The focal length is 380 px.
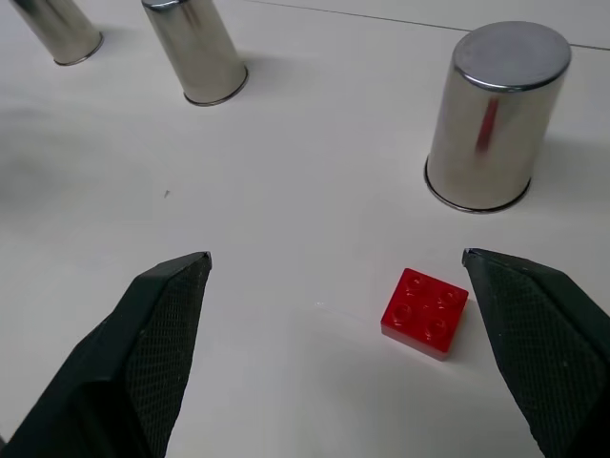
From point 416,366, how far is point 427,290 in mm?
35

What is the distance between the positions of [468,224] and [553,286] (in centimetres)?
14.5

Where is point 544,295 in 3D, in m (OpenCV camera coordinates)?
(0.047, 0.013, 0.071)

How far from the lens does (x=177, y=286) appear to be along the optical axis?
7.9 centimetres

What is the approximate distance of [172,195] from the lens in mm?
262

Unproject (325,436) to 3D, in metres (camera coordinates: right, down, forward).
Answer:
(0.011, 0.089, 0.160)

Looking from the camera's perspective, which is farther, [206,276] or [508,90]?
[508,90]

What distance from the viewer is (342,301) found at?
0.646 feet

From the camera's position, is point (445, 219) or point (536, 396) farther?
point (445, 219)

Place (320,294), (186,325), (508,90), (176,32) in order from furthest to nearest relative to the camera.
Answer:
(176,32), (320,294), (508,90), (186,325)

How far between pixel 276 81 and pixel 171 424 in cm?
27.7

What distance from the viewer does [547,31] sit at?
165 mm

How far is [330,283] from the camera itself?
20.4cm

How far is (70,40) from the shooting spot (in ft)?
1.23

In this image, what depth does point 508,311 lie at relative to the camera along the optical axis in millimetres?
82

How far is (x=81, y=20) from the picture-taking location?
380 millimetres

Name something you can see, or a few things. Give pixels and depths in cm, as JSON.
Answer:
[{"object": "small red block", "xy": [426, 311], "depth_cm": 17.0}]
